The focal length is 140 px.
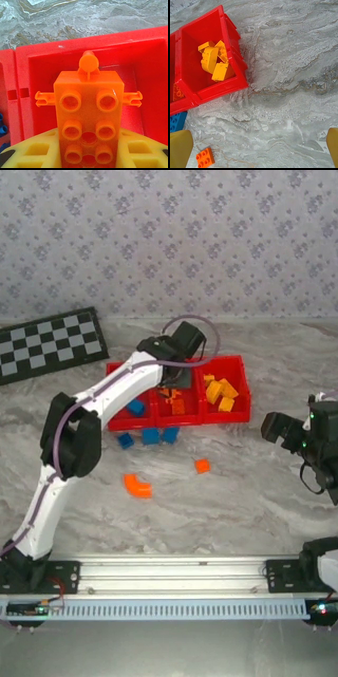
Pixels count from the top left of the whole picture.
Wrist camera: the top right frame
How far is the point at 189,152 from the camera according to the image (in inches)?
3.62

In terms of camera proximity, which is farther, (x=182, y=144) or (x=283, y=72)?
(x=283, y=72)

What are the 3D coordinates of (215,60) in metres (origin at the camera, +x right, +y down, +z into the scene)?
(-0.089, -0.055, 0.319)

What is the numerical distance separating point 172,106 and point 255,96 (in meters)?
0.182

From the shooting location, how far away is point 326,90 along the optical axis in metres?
0.232

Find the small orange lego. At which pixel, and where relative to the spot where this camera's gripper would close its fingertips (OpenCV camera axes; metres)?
(205, 158), offset (-0.099, 0.111, 0.176)

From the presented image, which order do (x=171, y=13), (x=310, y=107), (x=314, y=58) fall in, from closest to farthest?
(x=310, y=107)
(x=314, y=58)
(x=171, y=13)

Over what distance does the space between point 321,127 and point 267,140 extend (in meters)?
0.095

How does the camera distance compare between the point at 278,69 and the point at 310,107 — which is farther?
the point at 278,69

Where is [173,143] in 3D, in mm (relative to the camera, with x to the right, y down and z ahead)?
(-45, 33, 76)

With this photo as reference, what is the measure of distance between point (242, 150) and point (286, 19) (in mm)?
295

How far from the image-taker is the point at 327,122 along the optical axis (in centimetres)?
21.7

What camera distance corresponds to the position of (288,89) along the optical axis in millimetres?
258

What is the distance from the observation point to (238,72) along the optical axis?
246 mm

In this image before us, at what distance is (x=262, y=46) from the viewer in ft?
1.023

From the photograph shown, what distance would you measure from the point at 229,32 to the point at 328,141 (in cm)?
26.3

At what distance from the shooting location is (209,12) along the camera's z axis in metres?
0.297

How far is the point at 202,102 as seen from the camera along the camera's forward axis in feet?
0.933
